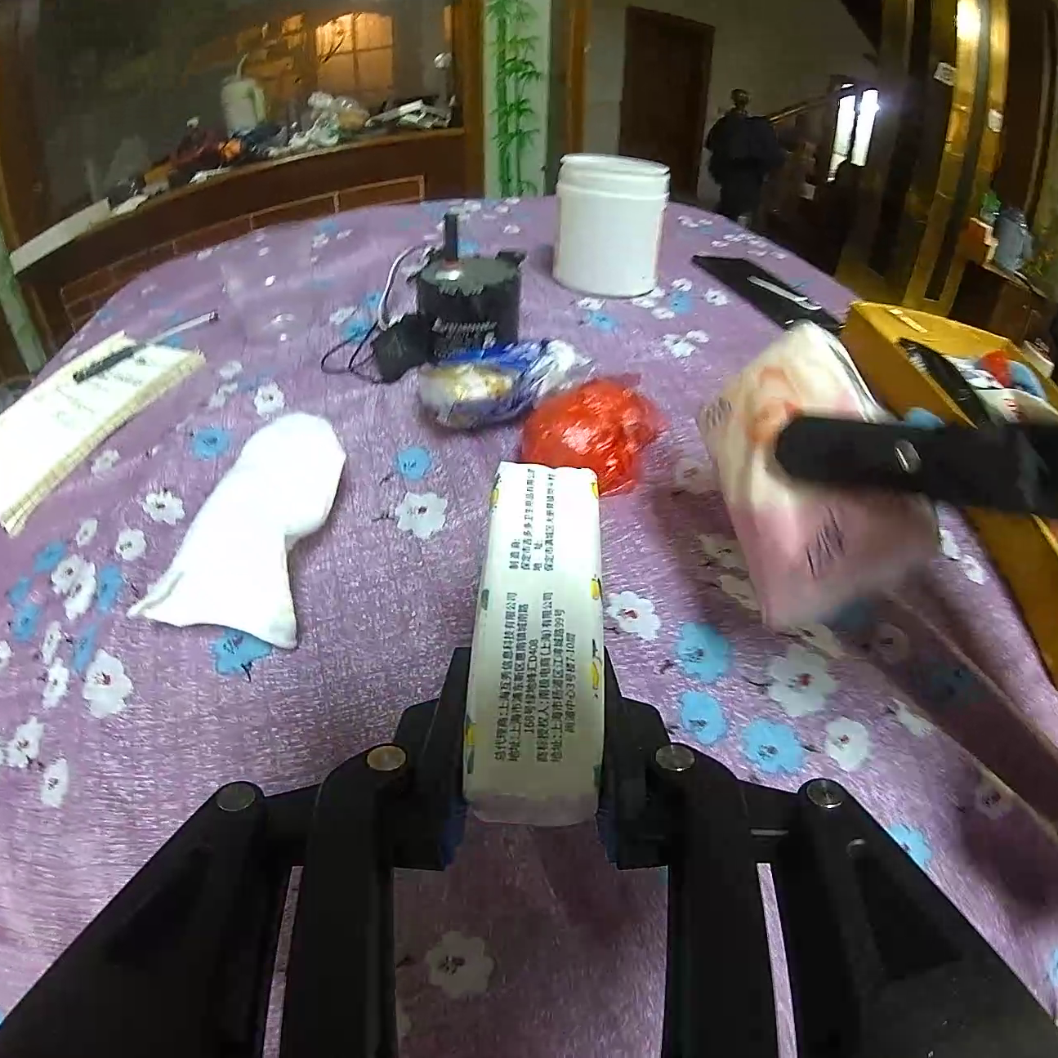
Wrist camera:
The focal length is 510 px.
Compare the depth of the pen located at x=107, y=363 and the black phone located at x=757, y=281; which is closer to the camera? pen
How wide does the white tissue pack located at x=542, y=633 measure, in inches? 1.0
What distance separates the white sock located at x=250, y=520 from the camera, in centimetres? 15.5
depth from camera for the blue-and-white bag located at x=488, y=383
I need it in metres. 0.198
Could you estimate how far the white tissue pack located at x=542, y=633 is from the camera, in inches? 3.7
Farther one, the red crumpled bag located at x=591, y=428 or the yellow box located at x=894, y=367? yellow box
